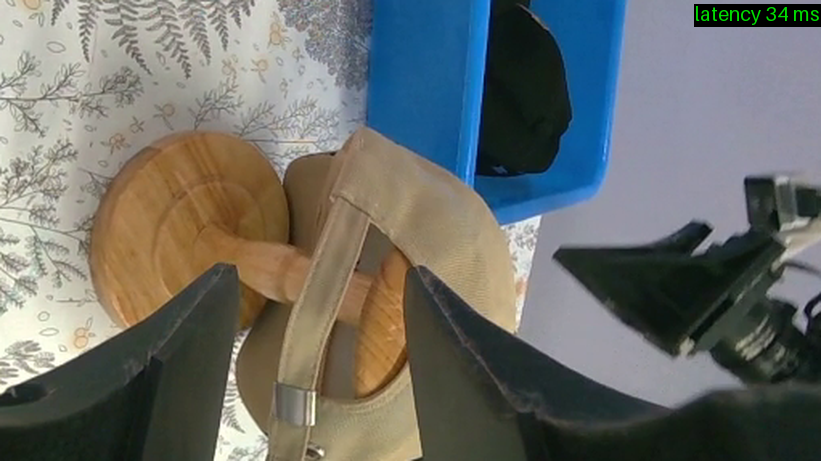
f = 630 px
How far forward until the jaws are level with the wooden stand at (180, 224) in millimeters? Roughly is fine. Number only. 164
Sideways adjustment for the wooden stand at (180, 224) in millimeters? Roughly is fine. 95 to the left
